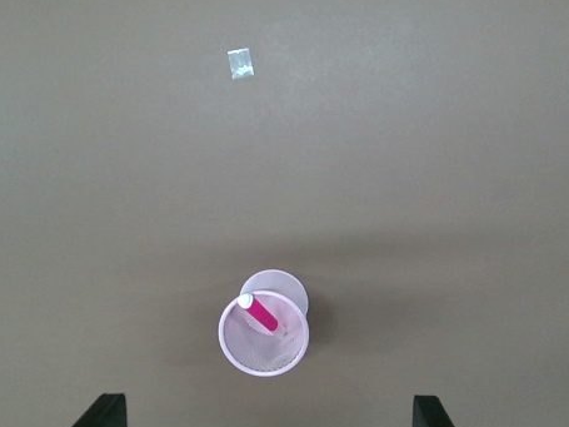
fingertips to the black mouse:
no black mouse in this image
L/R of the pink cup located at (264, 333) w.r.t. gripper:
left
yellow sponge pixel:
can't see any yellow sponge
